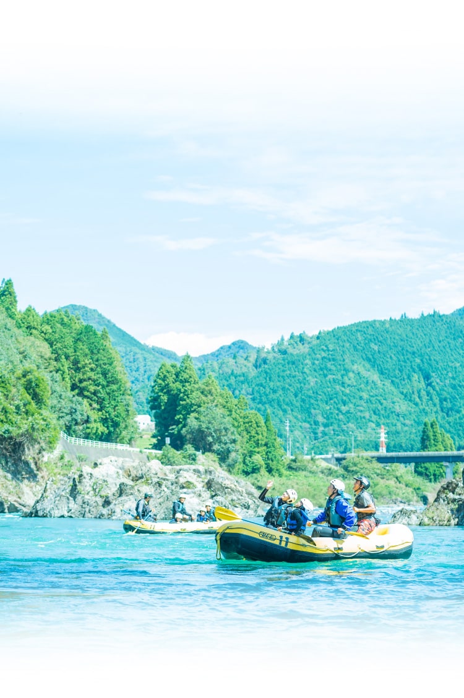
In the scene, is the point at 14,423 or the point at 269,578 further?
the point at 14,423

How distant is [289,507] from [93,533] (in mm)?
20017

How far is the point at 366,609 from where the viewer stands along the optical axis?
52.1 feet

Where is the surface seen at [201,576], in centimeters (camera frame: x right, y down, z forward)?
(-75, 566, 2125)

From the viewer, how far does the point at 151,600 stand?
16.8 m

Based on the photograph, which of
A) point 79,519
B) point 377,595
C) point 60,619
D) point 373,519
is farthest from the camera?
point 79,519

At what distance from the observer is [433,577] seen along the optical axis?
70.6ft

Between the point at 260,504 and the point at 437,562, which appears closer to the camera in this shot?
the point at 437,562

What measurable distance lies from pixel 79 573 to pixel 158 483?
39.4 m

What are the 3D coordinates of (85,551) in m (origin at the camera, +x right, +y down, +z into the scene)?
(-5.05, 6.97, 29.38)

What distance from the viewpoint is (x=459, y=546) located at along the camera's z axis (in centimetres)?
3228

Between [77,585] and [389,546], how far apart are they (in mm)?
9411

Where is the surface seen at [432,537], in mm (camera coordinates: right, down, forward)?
(8744, 8218, 37250)

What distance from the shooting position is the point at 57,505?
192 feet

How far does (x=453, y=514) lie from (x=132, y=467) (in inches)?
1050

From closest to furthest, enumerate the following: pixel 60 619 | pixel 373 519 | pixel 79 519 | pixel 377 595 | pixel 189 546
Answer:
pixel 60 619, pixel 377 595, pixel 373 519, pixel 189 546, pixel 79 519

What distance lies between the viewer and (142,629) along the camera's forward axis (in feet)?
45.0

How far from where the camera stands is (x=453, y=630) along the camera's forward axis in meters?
13.9

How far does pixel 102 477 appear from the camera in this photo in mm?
61188

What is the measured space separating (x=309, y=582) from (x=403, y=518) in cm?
3095

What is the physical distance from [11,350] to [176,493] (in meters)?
26.9

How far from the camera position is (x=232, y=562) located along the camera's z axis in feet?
77.9

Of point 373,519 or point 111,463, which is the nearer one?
point 373,519
